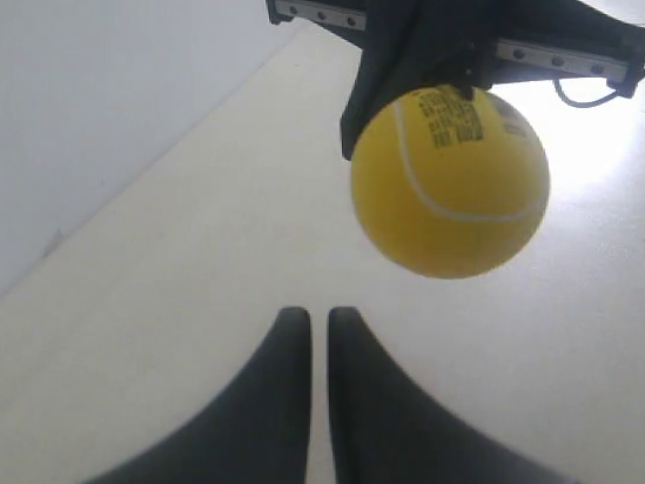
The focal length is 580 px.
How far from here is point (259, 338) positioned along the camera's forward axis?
309 mm

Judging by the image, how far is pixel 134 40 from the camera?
0.44 meters

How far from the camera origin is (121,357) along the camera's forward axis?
1.004ft

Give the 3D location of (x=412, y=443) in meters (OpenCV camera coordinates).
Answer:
(0.010, 0.022, 0.065)

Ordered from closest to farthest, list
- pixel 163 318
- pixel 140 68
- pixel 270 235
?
1. pixel 163 318
2. pixel 270 235
3. pixel 140 68

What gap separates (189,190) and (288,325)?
1.165ft

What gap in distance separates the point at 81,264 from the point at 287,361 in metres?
0.32

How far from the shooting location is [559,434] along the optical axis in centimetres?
25.1

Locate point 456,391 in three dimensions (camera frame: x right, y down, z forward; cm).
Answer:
(6.2, 6.9, 27.2)

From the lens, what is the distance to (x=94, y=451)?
261 mm

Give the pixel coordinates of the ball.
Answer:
[451,185]

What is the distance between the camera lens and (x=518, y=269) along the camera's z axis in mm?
340

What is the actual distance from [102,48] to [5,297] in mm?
180

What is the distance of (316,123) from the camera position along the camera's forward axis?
0.53m

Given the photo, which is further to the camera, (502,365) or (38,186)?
(38,186)

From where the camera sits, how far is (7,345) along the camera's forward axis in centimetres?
32.0

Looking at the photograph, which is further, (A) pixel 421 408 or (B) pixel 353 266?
(B) pixel 353 266

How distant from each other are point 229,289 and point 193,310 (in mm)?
25
